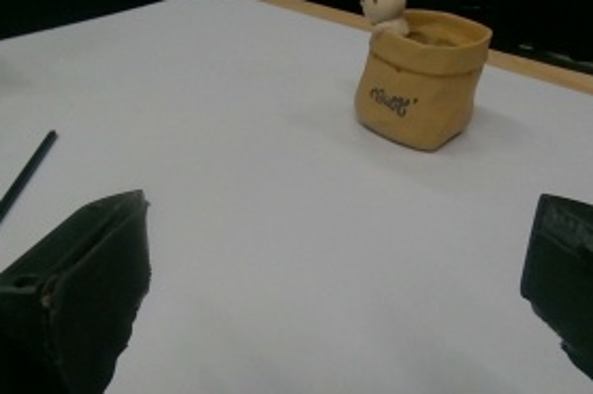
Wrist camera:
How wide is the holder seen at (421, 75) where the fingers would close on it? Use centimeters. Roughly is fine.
8 cm.
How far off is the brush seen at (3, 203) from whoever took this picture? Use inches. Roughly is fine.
11 in.
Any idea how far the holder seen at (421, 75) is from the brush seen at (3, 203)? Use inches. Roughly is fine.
11 in.
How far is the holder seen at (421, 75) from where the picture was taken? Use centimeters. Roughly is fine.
30 cm.
